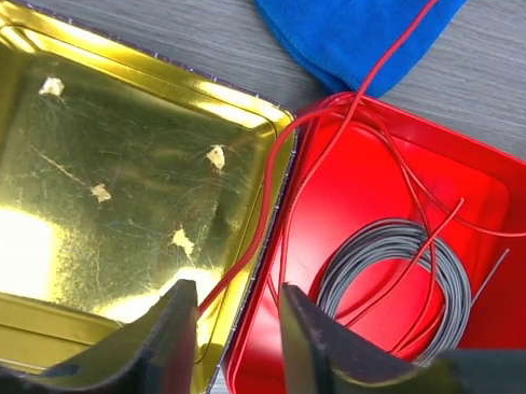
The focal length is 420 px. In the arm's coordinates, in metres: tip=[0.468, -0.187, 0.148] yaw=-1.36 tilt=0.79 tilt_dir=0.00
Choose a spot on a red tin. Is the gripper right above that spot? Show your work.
Red tin: pixel (504, 195)
Going straight down, the gripper lands at: (198, 248)
Error right in the picture ≈ 0.223 m
Error up in the picture ≈ 0.034 m
Picture right, in the arm's axes = (cos(yaw), sin(yaw)) = (cos(-1.36), sin(-1.36)) = (0.209, -0.978)
Picture up, in the arm's axes = (-sin(yaw), cos(yaw)) = (0.978, 0.209)
Move = error right × picture right + error up × picture up = 0.223 × (0.209, -0.978) + 0.034 × (0.978, 0.209) = (0.080, -0.211) m
Target = tip + move = (0.468, -0.187) + (0.080, -0.211) = (0.548, -0.398) m
Distance to move = √(0.080² + (-0.211)²) = 0.226 m
Lined up (within 0.02 m)? 0.226 ≥ 0.02, so no
